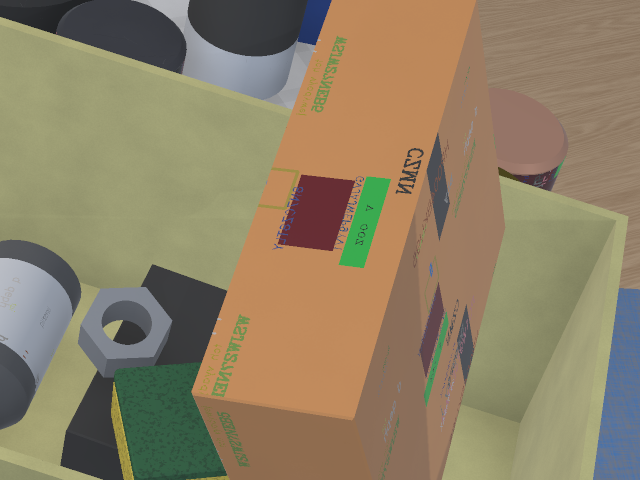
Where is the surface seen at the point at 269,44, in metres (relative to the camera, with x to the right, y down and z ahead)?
(-0.033, -0.127, 1.064)

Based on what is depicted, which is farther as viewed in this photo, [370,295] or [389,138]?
[389,138]

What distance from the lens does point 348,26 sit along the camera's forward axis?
0.681 meters

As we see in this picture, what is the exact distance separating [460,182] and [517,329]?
220 millimetres

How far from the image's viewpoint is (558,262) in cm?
85.4

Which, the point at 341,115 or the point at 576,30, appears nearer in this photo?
the point at 341,115

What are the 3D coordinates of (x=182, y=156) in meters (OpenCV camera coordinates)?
(-0.073, -0.044, 0.864)

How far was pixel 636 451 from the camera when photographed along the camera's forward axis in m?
0.950

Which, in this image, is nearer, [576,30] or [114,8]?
[114,8]

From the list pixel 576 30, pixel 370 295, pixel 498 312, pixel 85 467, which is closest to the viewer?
pixel 370 295

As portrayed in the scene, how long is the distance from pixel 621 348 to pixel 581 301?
16.1cm

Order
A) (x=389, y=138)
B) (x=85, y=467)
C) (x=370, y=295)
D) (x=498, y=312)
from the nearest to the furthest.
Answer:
(x=370, y=295) < (x=389, y=138) < (x=85, y=467) < (x=498, y=312)

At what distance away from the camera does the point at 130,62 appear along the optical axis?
32.80 inches

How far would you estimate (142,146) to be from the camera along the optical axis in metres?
0.866

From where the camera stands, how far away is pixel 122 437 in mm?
748

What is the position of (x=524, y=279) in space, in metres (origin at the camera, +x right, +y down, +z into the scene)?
(0.108, 0.021, 0.867)

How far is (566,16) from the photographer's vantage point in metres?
2.496

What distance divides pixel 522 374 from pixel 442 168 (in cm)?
28.8

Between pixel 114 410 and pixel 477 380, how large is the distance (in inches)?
9.63

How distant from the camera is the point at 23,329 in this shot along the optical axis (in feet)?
2.762

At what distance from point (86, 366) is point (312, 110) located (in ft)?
0.998

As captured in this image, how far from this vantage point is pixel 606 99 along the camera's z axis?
2.370m

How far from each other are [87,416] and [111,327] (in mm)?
155
